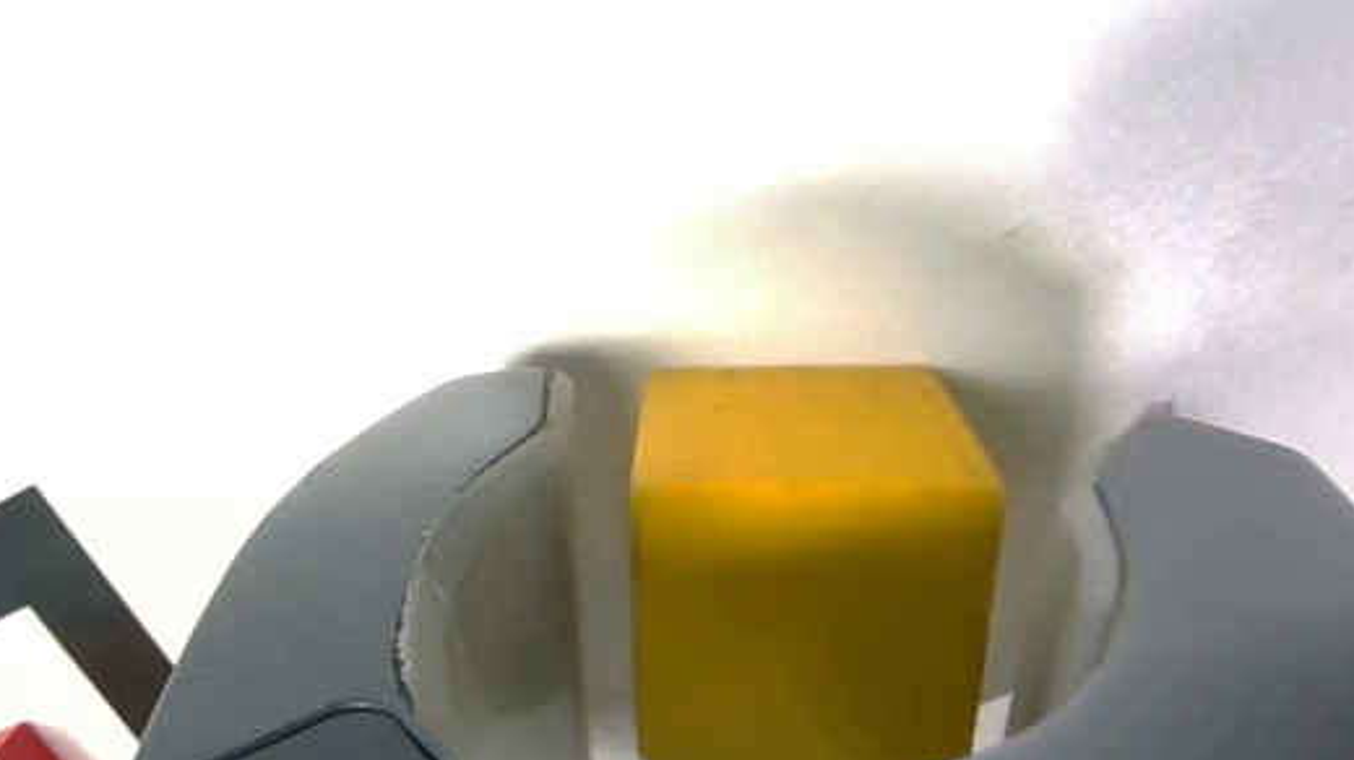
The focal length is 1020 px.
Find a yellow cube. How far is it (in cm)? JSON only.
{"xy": [813, 503], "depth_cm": 10.8}
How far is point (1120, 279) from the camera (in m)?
0.134
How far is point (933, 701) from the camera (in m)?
0.112
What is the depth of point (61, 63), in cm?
13.9
